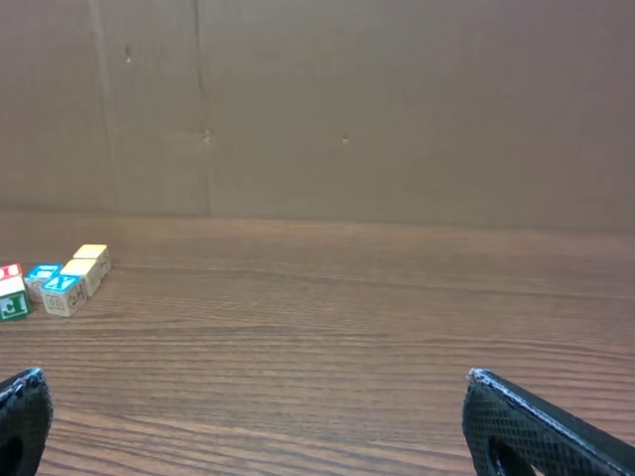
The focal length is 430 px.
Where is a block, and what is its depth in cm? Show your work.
Location: (62, 291)
Endpoints: (64, 275), (64, 315)
Size in pixels = 315 − 275 = 40 px
Physical size ≈ 4.0 cm
Depth = focal length × physical size ÷ size in pixels = 430 × 4.0 ÷ 40 = 43.0 cm
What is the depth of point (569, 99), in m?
0.52
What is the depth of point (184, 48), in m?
0.56
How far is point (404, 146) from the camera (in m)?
0.57
